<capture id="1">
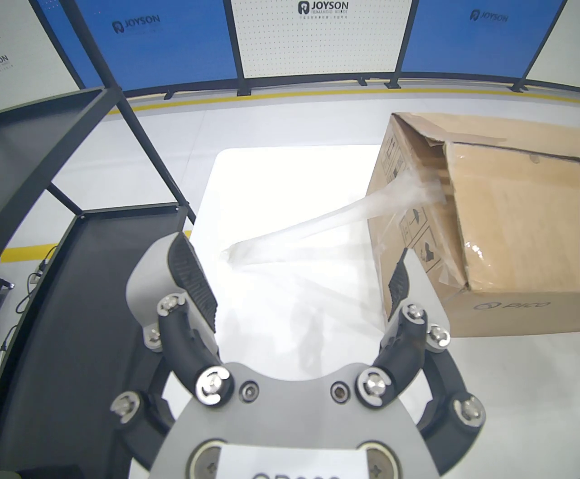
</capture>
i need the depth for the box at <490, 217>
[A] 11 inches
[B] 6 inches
[B] 6 inches
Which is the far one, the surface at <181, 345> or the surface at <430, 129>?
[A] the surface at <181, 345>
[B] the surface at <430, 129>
[B] the surface at <430, 129>
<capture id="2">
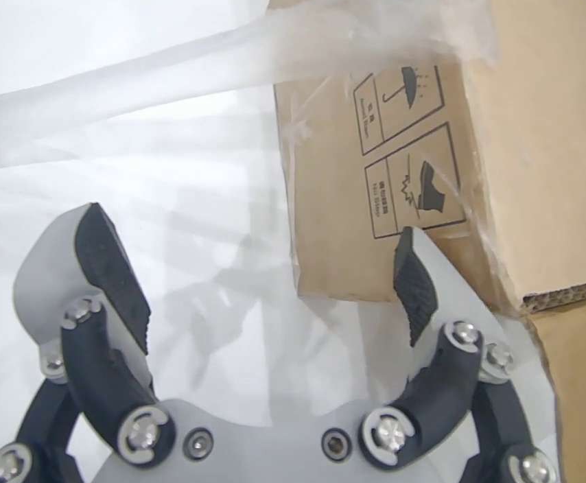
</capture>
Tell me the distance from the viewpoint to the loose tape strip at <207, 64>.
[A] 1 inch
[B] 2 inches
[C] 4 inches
[C] 4 inches
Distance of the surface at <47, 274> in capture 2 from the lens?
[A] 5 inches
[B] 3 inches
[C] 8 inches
[B] 3 inches
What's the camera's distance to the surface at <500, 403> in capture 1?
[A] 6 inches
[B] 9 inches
[B] 9 inches
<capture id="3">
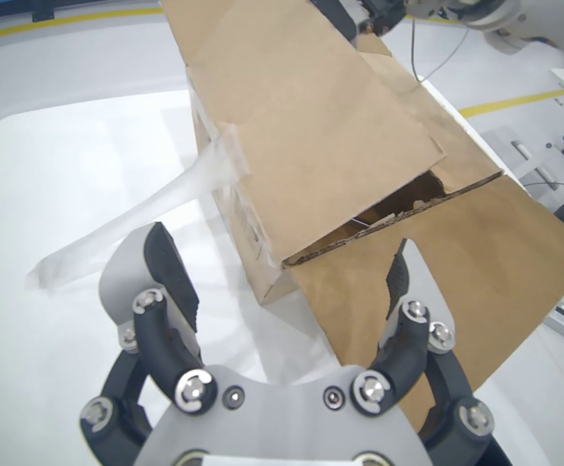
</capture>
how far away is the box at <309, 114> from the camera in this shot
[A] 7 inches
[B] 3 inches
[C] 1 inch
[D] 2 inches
[A] 7 inches
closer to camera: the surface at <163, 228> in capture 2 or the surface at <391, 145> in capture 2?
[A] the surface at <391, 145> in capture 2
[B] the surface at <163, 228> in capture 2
[A] the surface at <391, 145> in capture 2
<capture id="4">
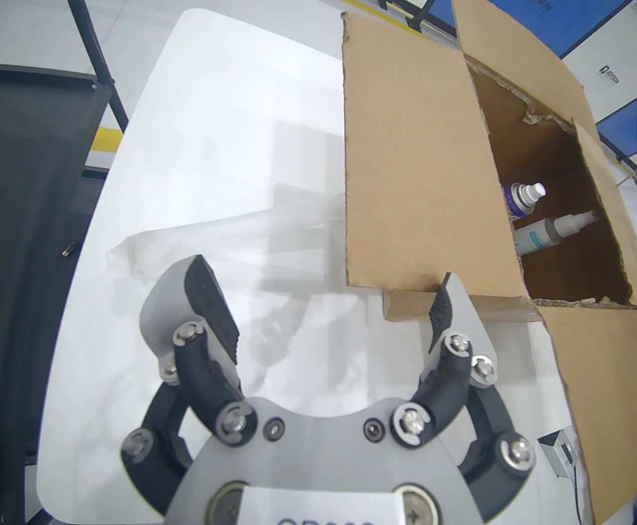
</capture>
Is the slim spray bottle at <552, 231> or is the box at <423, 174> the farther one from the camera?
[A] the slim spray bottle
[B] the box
[A] the slim spray bottle
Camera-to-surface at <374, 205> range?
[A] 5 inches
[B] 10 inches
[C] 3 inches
[A] 5 inches
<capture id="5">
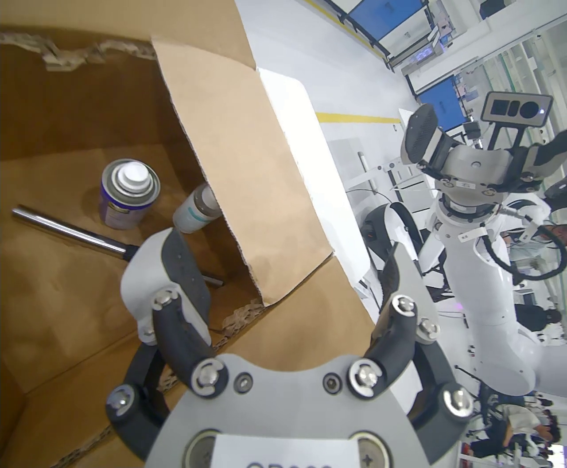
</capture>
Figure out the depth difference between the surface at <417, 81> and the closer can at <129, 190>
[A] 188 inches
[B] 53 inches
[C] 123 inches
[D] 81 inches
[A] 188 inches
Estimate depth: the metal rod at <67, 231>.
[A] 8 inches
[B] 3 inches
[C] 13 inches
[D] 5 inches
[A] 8 inches
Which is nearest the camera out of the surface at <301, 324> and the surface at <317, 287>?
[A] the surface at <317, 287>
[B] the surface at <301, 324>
[B] the surface at <301, 324>
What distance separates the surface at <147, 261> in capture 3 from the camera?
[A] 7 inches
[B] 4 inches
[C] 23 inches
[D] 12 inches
[B] 4 inches
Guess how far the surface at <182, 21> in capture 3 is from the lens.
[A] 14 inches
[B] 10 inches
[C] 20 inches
[B] 10 inches
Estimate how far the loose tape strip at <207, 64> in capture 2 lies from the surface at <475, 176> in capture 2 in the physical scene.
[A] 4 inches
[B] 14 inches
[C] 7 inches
[A] 4 inches
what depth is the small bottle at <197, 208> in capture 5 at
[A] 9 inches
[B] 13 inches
[A] 9 inches
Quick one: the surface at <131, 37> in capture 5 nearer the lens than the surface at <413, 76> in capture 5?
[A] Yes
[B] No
[A] Yes
